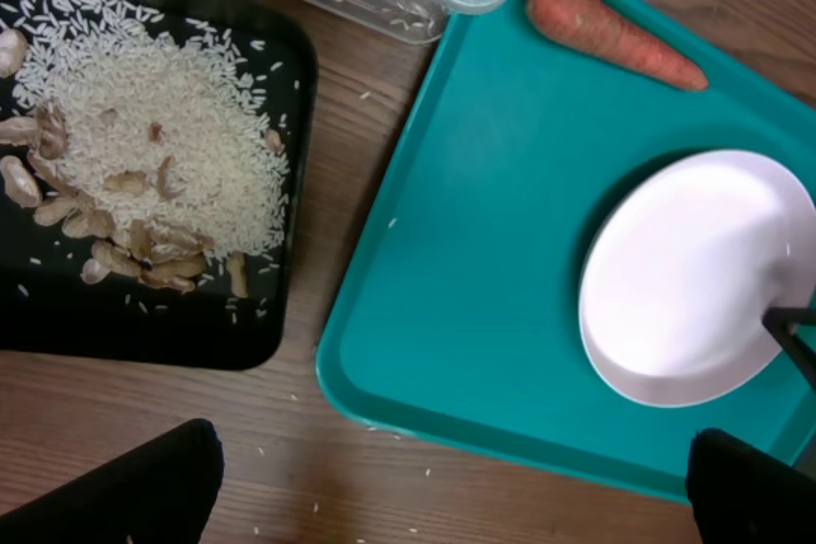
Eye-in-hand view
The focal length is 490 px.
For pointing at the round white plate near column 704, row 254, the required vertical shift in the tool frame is down.
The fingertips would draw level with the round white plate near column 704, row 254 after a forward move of 24.7 cm.
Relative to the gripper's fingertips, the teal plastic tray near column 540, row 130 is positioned 5.1 cm right, 1.9 cm up and 23.5 cm forward.
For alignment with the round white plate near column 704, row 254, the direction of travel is right.
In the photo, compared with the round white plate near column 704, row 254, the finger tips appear lower.
